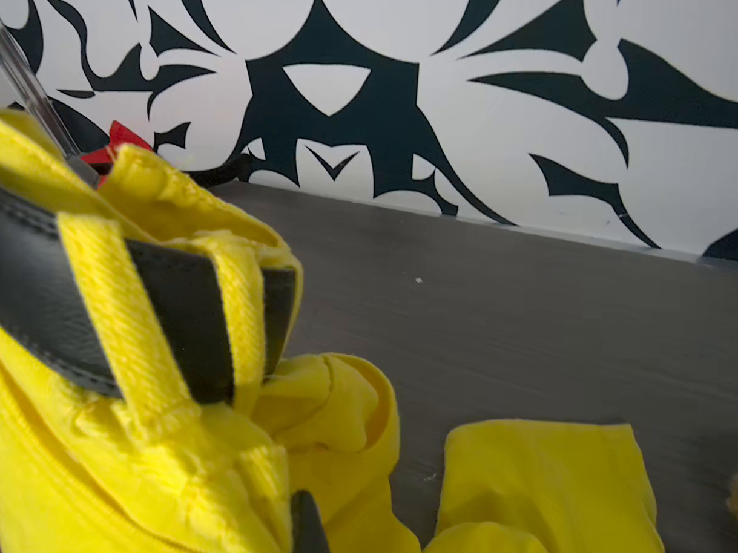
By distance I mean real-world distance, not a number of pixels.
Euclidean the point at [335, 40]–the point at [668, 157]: 360 mm
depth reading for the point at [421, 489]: 372 mm
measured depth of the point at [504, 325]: 469 mm
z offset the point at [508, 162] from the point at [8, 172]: 447 mm
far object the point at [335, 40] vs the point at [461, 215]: The point at [461, 215]
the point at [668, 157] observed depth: 462 mm
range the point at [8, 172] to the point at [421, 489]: 377 mm
